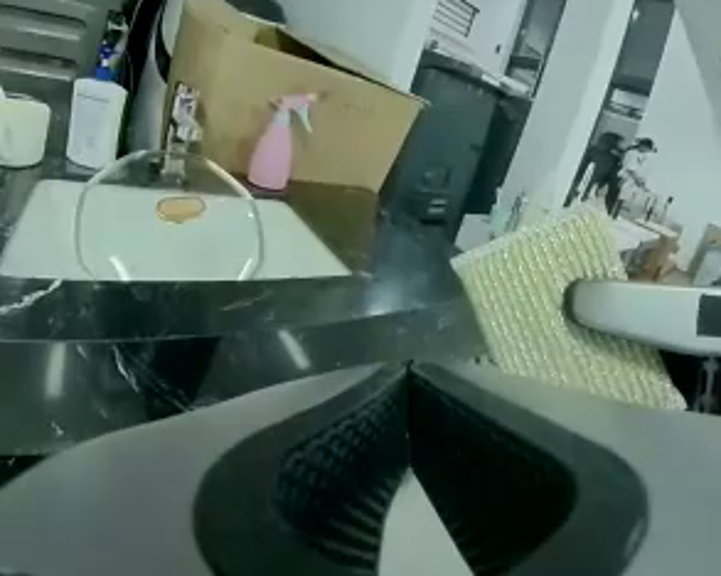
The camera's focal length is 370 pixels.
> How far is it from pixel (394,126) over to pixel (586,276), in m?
0.811m
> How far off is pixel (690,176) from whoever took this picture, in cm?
415.4cm
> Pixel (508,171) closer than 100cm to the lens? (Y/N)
N
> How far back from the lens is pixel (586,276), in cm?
17.1cm
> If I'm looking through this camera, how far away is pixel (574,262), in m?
0.174m
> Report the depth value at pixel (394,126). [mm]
874mm
